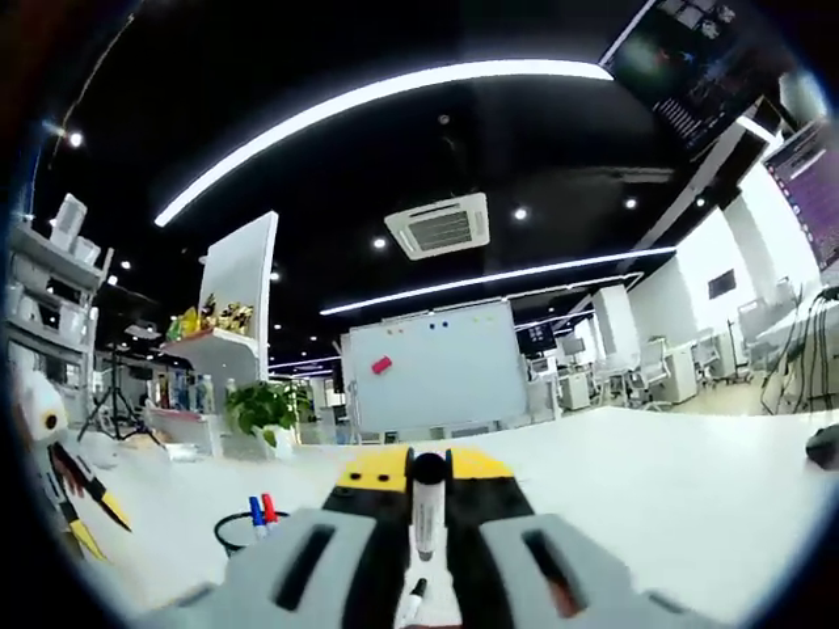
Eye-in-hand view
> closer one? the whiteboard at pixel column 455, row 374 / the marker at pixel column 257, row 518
The marker, it seems.
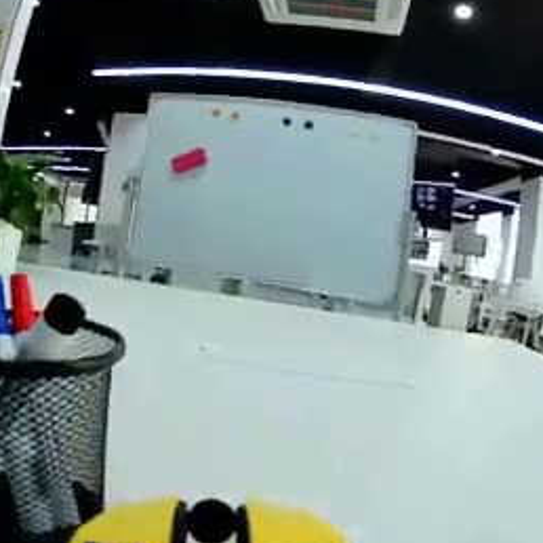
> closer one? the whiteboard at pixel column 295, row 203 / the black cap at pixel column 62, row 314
The black cap, it seems.
